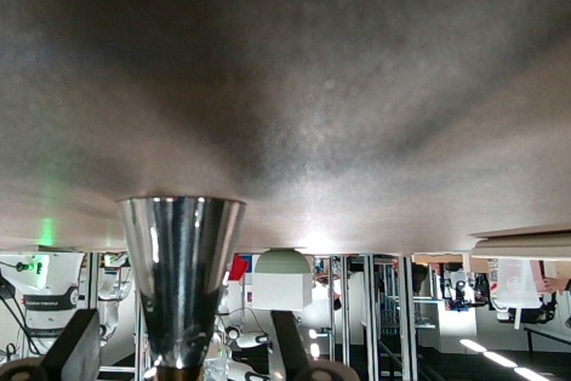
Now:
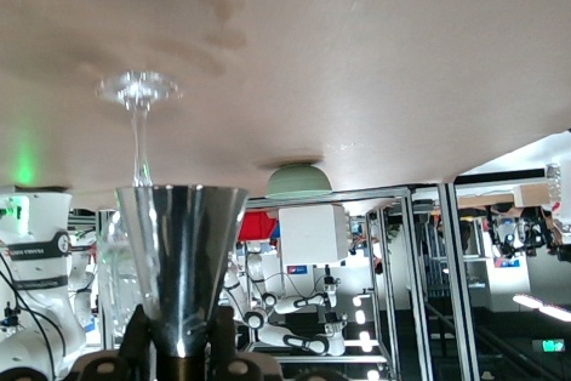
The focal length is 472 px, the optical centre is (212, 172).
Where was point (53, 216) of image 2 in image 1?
[68, 272]
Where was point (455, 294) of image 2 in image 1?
[405, 354]
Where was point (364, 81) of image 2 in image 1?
[350, 243]
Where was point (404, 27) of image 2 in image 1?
[381, 240]
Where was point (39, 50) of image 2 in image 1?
hidden
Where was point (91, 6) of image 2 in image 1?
hidden
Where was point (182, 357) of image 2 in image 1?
moved
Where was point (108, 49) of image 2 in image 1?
hidden
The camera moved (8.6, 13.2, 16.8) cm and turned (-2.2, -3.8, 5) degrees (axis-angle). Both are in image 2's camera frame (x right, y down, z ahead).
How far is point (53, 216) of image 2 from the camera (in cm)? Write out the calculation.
In image 1: (68, 272)
Lens distortion: small
With the camera's turn undone = (68, 272) rotated by (2.2, 3.8, -5) degrees = (111, 262)
Disparity in x = 111 - 53 = 58 px
Pixels from centre = 111 - 212 = -101 px
Depth = (focal length × move right - pixels from centre × move ahead) / disparity = (472 × 8.6 - (-101) × 16.8) / 58 = (4059.2 - (-1696.8)) / 58 = 5756 / 58 = 99.2 cm
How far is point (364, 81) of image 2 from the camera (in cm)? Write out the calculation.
In image 1: (350, 243)
Lens distortion: small
With the camera's turn undone = (350, 243) rotated by (2.2, 3.8, -5) degrees = (389, 212)
Disparity in y = 212 - 81 = 131 px
Pixels from centre = 212 - 172 = 40 px
Depth = (focal length × move down - pixels from centre × move ahead) / disparity = (472 × 13.2 - 40 × 16.8) / 131 = (6230.4 - 672) / 131 = 5558.4 / 131 = 42.4 cm
